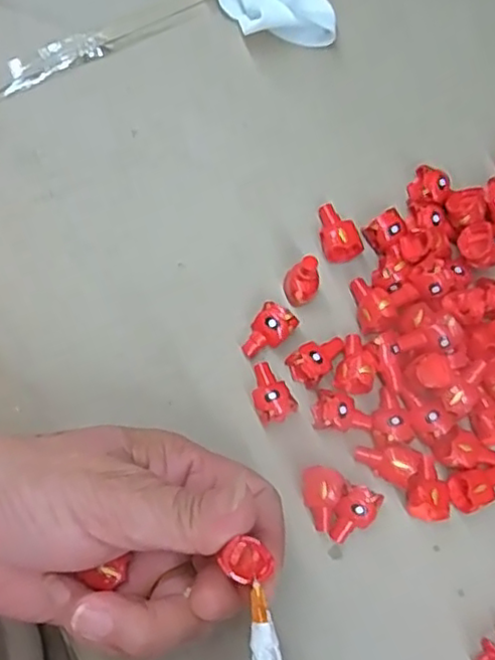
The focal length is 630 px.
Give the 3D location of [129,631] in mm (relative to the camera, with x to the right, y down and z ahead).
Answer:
(-39, 98, 198)

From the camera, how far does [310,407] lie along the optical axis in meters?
0.275

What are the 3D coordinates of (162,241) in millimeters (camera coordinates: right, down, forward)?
(-40, -39, 288)

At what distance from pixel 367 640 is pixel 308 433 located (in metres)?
0.087

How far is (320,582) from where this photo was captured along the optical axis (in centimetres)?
25.9

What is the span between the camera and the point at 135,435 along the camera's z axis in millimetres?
229

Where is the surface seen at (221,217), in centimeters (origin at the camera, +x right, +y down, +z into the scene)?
(-1.3, -5.0, 29.3)

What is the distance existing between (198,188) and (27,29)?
11.5 cm

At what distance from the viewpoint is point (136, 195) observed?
29.3 centimetres

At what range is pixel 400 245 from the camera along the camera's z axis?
0.284 m

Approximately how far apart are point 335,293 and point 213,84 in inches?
4.56

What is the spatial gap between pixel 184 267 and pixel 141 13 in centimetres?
12.9

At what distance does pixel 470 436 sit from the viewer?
0.267 meters

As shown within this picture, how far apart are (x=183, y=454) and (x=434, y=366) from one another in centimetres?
10.7

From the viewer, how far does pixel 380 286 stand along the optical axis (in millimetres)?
277

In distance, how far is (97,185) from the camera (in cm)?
29.4

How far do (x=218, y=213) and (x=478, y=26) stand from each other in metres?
0.159

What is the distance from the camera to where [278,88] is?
31.1 centimetres
